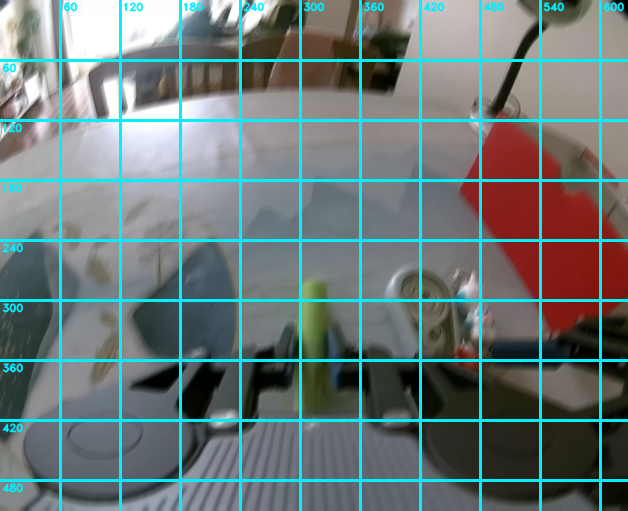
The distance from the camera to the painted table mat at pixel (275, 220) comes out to 22.6 centimeters.
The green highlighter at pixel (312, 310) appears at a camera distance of 15.3 centimeters.
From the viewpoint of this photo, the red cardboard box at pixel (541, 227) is 19.6 centimeters away.
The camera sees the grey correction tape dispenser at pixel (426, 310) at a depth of 17.7 centimeters.
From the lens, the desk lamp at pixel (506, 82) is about 40.2 centimeters away.
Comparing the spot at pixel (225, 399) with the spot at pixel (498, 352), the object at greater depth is the spot at pixel (498, 352).
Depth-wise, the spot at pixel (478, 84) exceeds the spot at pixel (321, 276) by 44.2 centimeters.
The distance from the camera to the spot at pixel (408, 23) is 309.4 centimeters.
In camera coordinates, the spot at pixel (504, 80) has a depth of 40.2 centimeters.
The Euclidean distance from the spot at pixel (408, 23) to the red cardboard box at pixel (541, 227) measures 469.2 centimeters.
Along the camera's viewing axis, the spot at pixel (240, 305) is 17.7 centimeters out.
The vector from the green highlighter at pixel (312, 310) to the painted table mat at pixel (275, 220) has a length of 9.7 centimeters.
